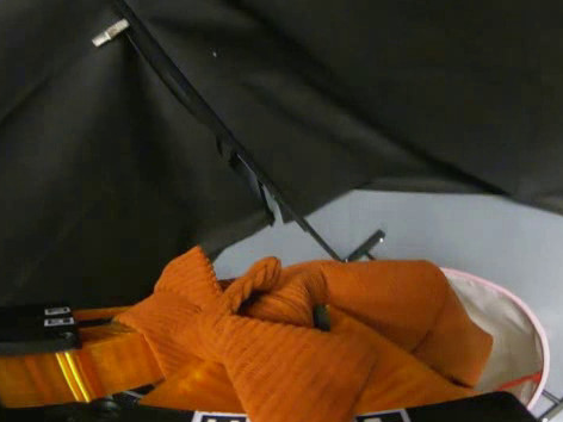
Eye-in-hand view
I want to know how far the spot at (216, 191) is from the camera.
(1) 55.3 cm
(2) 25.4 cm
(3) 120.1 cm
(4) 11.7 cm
3

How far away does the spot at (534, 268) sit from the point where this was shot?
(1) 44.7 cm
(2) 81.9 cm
2

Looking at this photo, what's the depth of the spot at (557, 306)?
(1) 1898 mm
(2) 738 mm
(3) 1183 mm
2

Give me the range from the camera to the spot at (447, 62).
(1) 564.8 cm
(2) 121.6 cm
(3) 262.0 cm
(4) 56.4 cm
4

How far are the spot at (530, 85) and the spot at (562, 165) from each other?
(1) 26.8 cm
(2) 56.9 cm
1

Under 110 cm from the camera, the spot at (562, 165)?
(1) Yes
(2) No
1

